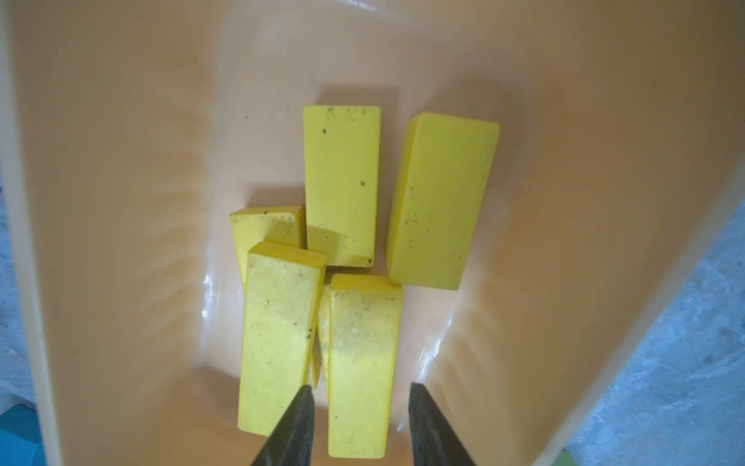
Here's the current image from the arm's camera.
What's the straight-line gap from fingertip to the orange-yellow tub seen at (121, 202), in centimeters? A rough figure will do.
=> Around 10 centimeters, I'd say.
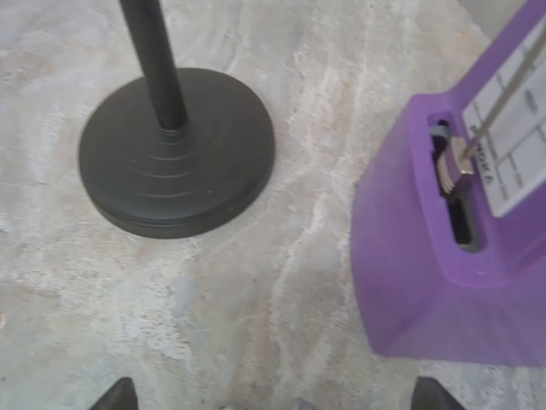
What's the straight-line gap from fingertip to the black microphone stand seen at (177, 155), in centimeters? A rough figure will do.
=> Around 13 centimeters, I'd say.
